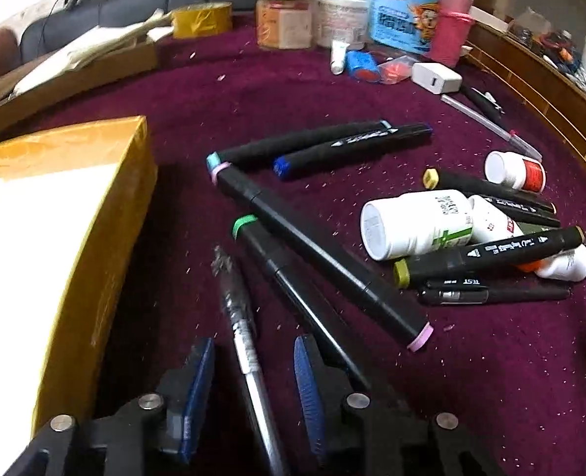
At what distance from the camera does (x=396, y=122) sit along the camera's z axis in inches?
9.95

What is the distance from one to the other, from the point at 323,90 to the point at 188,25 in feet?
0.996

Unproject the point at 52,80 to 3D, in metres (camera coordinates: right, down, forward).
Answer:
(-0.255, -0.187, 0.223)

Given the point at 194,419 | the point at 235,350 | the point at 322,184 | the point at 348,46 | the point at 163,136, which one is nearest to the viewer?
the point at 194,419

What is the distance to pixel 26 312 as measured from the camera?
109 millimetres

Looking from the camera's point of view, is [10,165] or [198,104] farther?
[198,104]

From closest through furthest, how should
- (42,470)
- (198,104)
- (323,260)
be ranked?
(42,470)
(323,260)
(198,104)

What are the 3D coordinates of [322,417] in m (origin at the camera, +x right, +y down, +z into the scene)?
(0.009, 0.045, 0.067)

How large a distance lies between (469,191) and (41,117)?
0.429 metres

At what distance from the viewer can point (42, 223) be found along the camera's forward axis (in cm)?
14.4

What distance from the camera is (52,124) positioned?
0.756 ft

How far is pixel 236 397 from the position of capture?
0.108 m

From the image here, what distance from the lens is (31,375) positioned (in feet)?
0.296

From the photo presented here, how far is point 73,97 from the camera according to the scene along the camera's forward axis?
0.268 m

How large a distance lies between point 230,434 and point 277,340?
0.148ft

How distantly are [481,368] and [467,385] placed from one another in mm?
14

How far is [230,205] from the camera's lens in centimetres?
17.0

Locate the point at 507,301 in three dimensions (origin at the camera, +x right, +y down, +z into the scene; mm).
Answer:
(130, 33, 146)

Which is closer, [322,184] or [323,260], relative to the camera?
[323,260]

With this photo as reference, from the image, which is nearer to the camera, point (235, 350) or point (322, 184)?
point (235, 350)

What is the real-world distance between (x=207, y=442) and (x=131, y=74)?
1.218 feet

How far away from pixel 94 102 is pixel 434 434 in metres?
0.375

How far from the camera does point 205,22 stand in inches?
15.30
